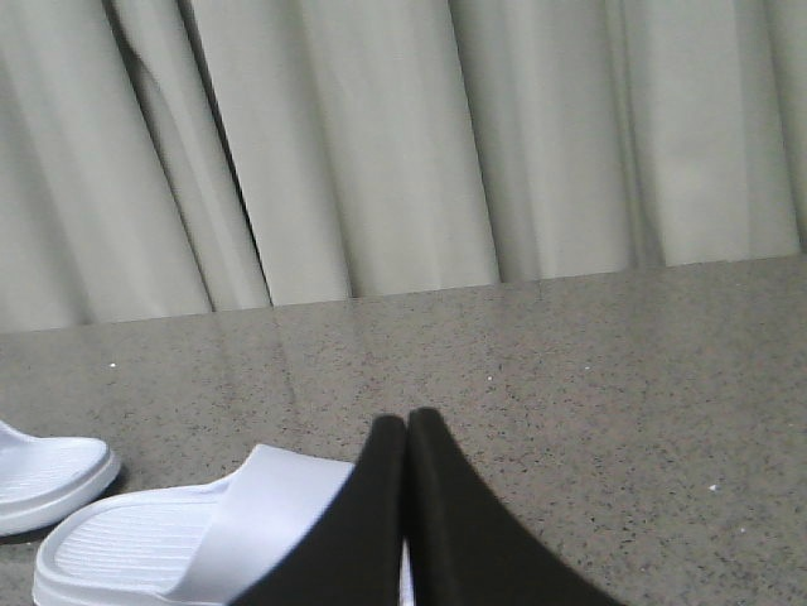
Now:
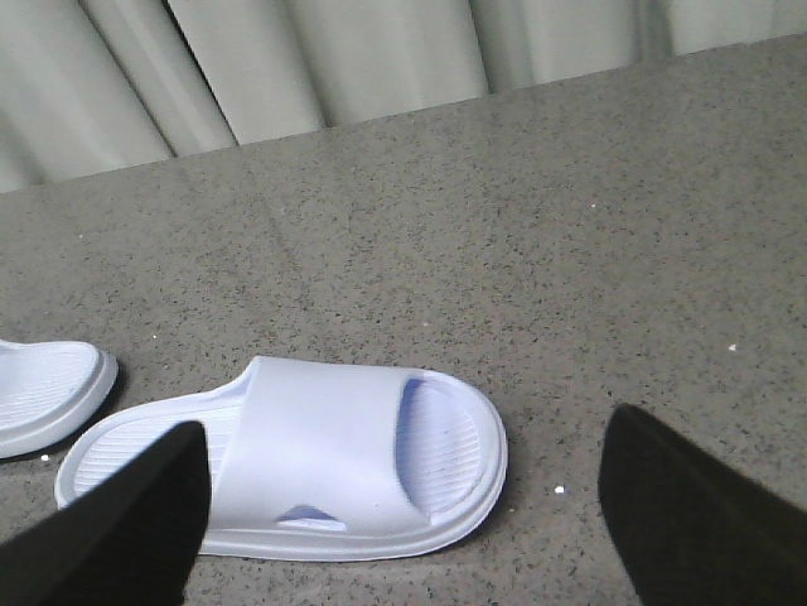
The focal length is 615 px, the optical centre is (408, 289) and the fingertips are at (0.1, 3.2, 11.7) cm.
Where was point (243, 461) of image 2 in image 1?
[224, 533]
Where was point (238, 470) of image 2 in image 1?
[217, 541]
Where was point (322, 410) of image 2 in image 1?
[310, 490]
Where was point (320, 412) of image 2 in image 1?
[309, 491]
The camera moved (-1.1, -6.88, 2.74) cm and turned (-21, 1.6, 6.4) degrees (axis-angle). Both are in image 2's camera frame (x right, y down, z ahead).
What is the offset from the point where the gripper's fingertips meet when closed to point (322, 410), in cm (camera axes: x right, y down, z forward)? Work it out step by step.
Same point in image 1: (310, 490)
Lens distortion: small
Without the rotation = (310, 490) rotated by (21, -1.6, -6.4) degrees = (307, 269)
Shift in y = 269 - 410 = -141 px
Pixels from centre = 269 - 289 = -20 px
Depth = (focal length * move down - pixels from centre * move ahead) / shift = (615 * (-6.88) - (-20) * 2.74) / (-141) = (-4231.2 - (-54.8)) / (-141) = -4176.4 / (-141) = 29.6 cm
Right of the camera = (x - centre x) * depth / focal length = (322 - 408) * 29.6 / 615 = -4.1 cm
Down from the camera = (y - centre y) * depth / focal length = (410 - 289) * 29.6 / 615 = 5.8 cm
From the fingertips = (right, down, depth) - fingertips = (-4.1, 5.8, 29.6) - (0.1, 3.2, 11.7) = (-4.2, 2.6, 17.9) cm
Between the fingers? no
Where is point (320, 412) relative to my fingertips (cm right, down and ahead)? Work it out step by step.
Same point in image 1: (309, 491)
Lens distortion: small
Without the rotation = (309, 491) rotated by (21, -1.6, -6.4) degrees = (307, 270)
Shift in y = 270 - 412 = -142 px
Pixels from centre = 270 - 289 = -19 px
Depth = (focal length * move down - pixels from centre * move ahead) / shift = (615 * (-6.88) - (-19) * 2.74) / (-142) = (-4231.2 - (-52.06)) / (-142) = -4179.14 / (-142) = 29.4 cm
Right of the camera = (x - centre x) * depth / focal length = (320 - 408) * 29.4 / 615 = -4.2 cm
Down from the camera = (y - centre y) * depth / focal length = (412 - 289) * 29.4 / 615 = 5.9 cm
From the fingertips = (right, down, depth) - fingertips = (-4.2, 5.9, 29.4) - (0.1, 3.2, 11.7) = (-4.3, 2.7, 17.7) cm
Between the fingers? no
